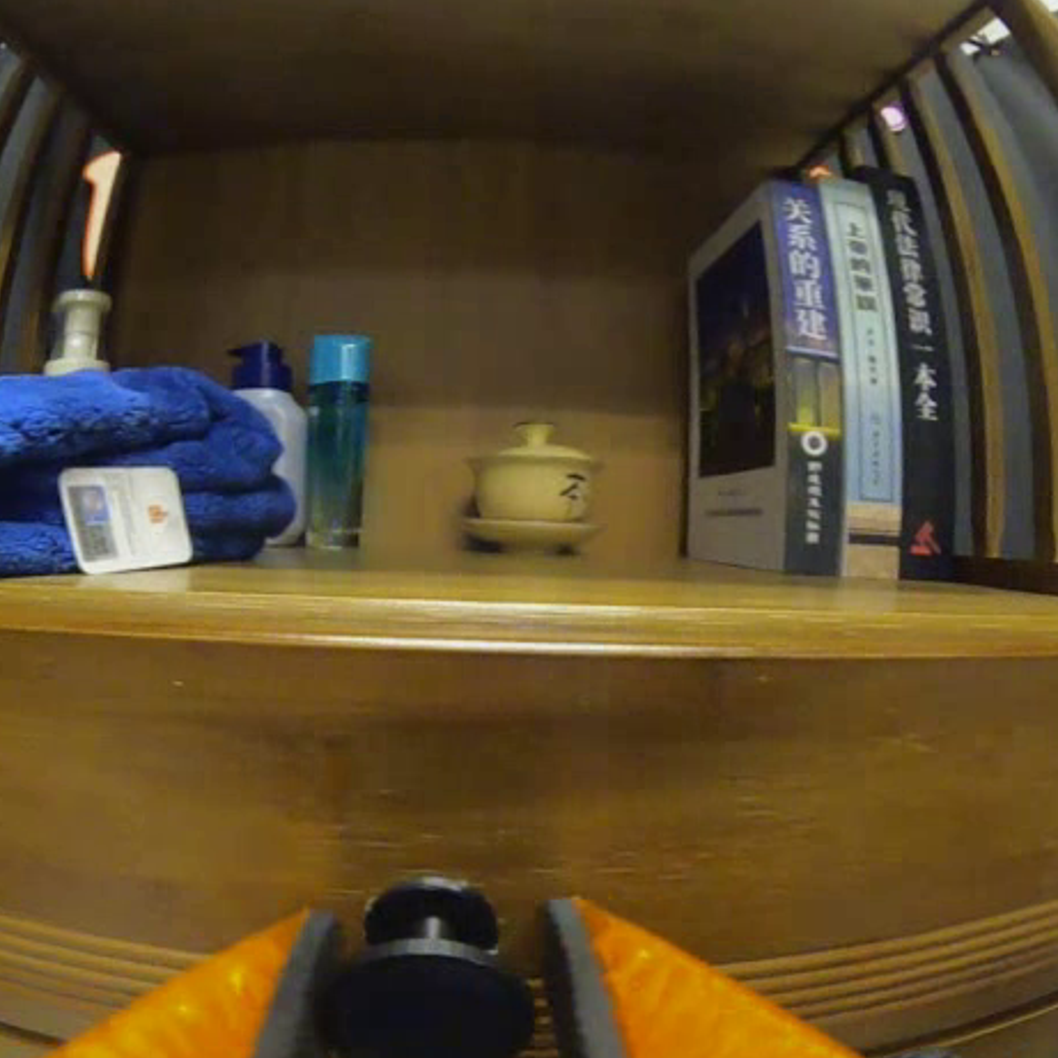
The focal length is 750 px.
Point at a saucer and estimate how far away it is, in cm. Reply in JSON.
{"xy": [522, 533], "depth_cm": 44.6}
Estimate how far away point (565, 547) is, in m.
0.45
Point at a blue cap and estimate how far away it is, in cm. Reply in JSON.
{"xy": [338, 349], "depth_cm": 43.1}
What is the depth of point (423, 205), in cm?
50.0
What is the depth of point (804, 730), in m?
0.16
